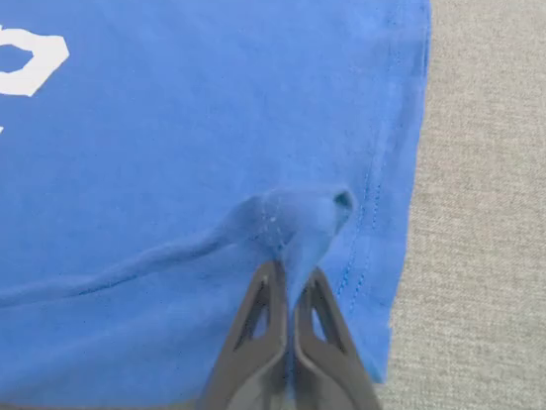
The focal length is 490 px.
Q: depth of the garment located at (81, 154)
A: Maybe 20.5 centimetres.
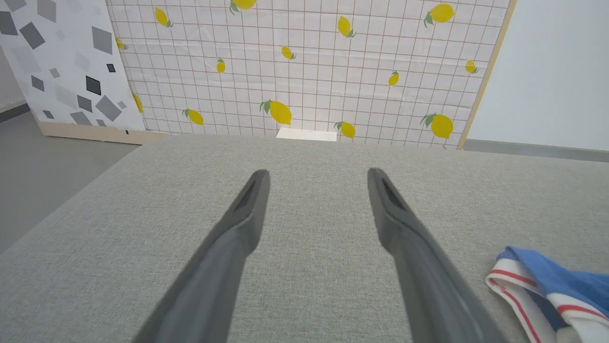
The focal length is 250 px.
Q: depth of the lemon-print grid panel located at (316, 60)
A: Maybe 82.0 centimetres.
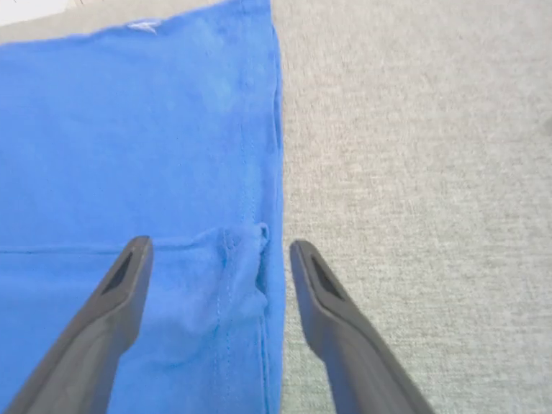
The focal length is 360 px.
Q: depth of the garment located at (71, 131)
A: Maybe 19.6 centimetres.
